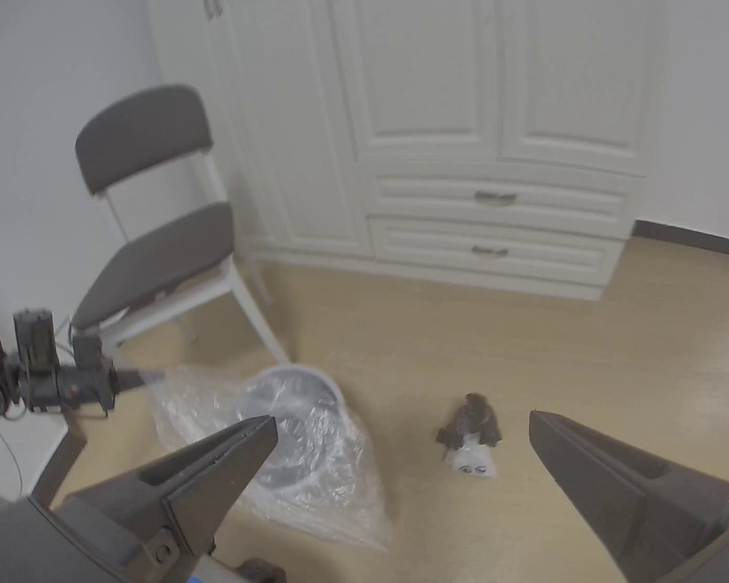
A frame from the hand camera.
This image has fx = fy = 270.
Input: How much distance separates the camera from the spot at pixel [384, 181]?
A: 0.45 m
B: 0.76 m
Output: B
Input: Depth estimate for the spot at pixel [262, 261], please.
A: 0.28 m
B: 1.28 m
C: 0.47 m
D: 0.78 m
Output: B
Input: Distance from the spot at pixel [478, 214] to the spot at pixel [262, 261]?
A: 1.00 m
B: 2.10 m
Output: A
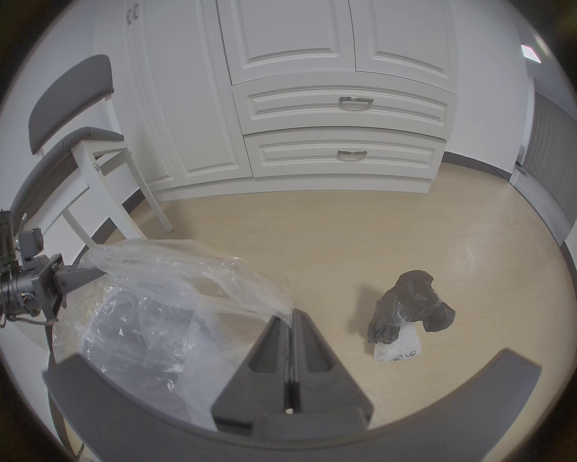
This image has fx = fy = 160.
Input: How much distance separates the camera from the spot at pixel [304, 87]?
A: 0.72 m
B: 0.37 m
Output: B
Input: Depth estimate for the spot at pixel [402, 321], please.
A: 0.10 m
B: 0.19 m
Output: B
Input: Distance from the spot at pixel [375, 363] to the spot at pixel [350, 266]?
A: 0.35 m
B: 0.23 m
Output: B
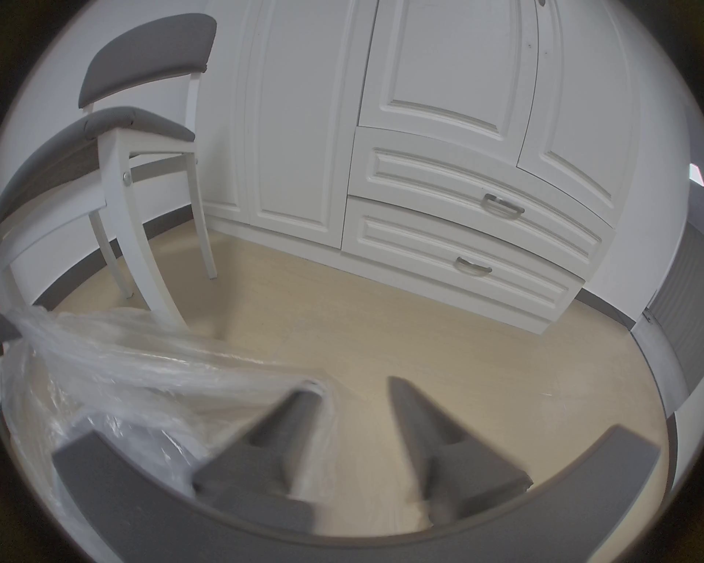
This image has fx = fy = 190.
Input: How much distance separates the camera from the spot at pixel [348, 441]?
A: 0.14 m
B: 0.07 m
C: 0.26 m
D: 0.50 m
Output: C
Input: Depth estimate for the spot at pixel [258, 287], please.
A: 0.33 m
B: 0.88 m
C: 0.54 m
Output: C
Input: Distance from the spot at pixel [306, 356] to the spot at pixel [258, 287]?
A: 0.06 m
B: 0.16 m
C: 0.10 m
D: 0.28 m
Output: D
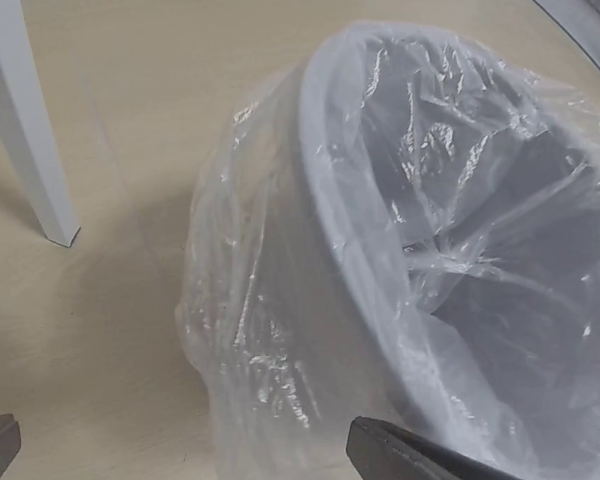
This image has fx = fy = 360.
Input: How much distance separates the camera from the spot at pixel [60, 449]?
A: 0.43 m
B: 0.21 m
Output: B
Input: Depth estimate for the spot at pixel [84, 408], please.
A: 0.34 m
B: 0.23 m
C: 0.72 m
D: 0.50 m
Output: B
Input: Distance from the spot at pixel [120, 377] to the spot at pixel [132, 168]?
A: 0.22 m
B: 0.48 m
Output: A
